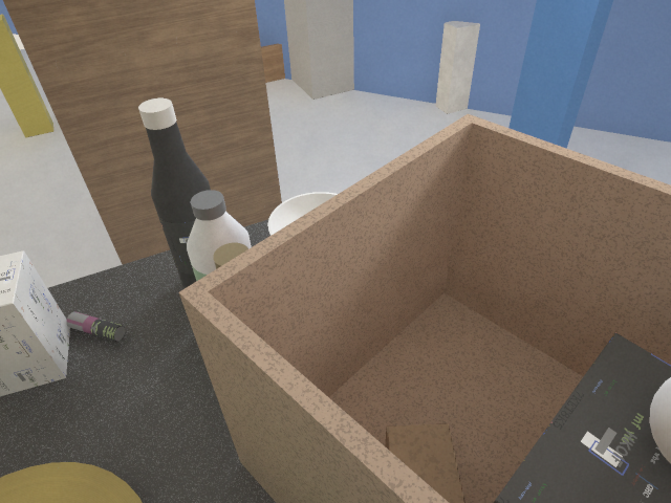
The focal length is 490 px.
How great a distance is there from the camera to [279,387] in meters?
0.241

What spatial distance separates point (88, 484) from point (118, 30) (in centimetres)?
115.2

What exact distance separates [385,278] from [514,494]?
20.7cm

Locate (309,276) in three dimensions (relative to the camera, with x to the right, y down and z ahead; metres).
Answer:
(-0.019, 0.018, 0.358)

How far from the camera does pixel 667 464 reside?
0.957ft

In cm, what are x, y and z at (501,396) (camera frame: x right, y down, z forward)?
(16.0, 13.9, 47.2)

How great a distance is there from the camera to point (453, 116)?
2739 millimetres

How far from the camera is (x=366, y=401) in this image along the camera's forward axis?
0.473 meters

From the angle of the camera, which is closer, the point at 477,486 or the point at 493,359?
the point at 477,486

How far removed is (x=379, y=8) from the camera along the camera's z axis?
2.670 meters

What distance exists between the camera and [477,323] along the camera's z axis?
53.9cm

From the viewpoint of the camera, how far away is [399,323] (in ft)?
1.708

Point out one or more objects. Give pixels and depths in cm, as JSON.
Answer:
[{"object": "battery", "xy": [95, 326], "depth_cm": 53.8}]

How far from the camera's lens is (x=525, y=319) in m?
0.501

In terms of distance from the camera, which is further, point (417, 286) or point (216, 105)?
point (216, 105)

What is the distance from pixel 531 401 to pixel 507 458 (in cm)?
6.5

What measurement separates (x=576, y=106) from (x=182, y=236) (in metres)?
1.459

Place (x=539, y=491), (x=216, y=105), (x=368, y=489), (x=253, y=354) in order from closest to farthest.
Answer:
(x=368, y=489)
(x=253, y=354)
(x=539, y=491)
(x=216, y=105)
